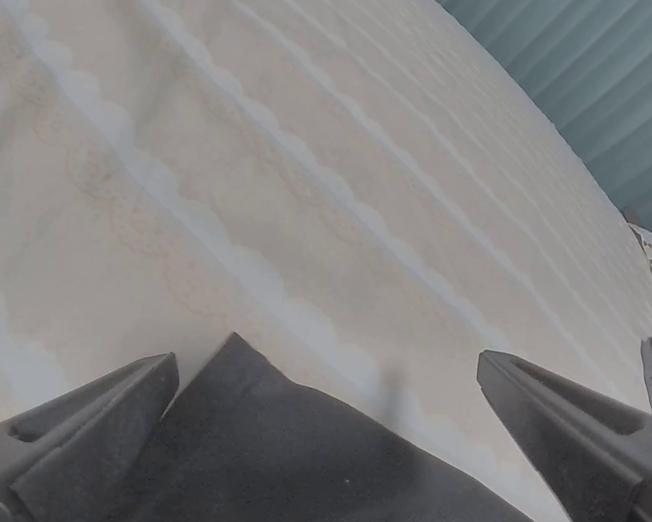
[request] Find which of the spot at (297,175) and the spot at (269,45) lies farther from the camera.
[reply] spot at (269,45)
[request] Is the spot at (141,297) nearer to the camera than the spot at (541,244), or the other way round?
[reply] spot at (141,297)
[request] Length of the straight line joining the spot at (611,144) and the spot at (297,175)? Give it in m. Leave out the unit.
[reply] 1.631
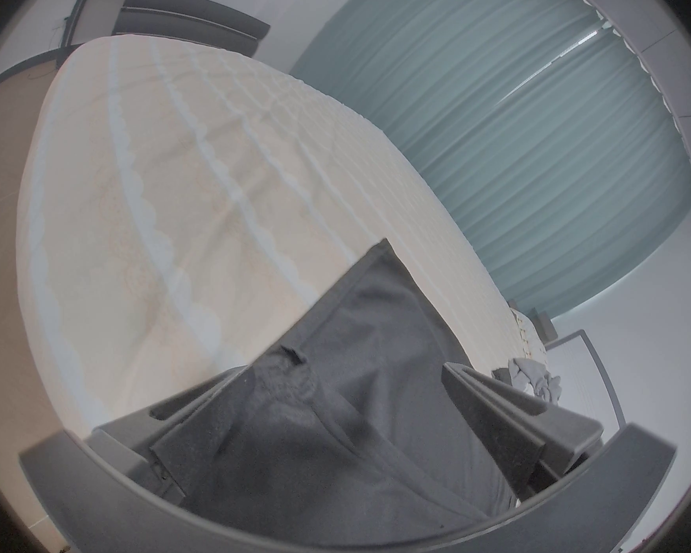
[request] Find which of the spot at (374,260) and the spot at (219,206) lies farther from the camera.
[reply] spot at (374,260)
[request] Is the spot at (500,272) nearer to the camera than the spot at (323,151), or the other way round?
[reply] spot at (323,151)
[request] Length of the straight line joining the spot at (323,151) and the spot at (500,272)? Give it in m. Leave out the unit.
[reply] 1.690
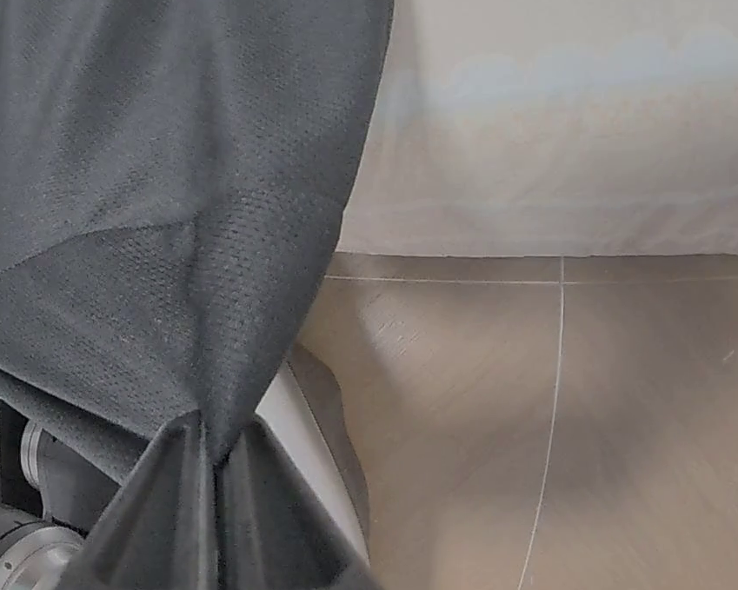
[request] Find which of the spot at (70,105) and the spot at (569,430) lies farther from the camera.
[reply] spot at (569,430)
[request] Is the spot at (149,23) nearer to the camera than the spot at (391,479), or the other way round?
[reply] spot at (149,23)
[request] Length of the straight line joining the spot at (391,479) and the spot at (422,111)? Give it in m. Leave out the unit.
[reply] 0.540
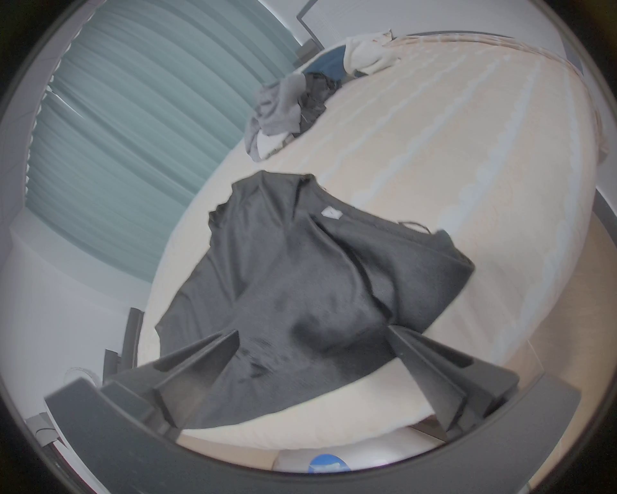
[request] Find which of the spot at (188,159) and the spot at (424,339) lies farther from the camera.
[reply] spot at (188,159)
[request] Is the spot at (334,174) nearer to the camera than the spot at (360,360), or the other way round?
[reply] spot at (360,360)
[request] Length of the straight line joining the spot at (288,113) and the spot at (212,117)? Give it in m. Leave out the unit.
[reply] 1.350
